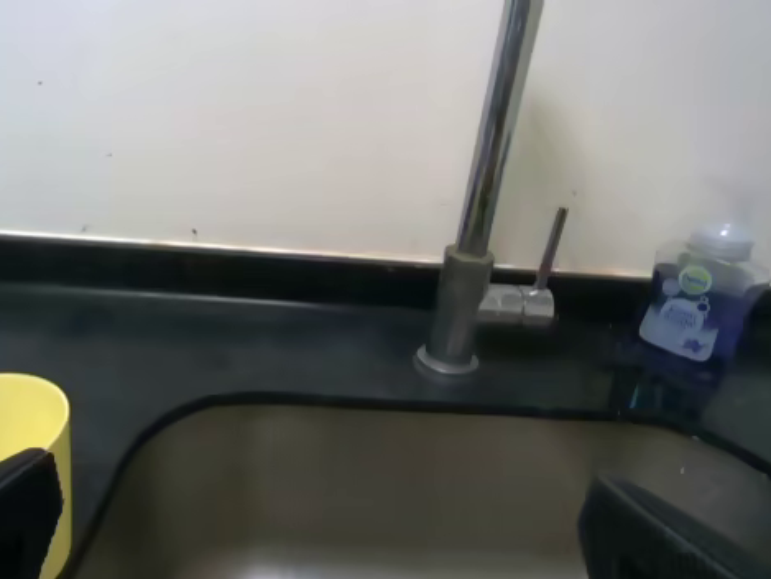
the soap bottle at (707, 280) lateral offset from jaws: right by 29.9 centimeters
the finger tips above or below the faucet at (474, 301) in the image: below
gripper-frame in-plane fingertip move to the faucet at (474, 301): right by 10.8 centimeters and down by 11.2 centimeters
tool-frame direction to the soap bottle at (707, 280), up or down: down
